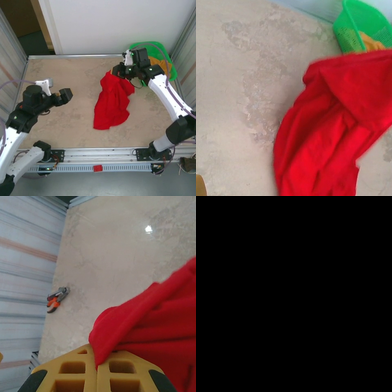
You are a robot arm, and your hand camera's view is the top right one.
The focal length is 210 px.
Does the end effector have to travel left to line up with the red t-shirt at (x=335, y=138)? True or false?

false

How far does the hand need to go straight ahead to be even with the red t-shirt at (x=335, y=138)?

~8.1 in

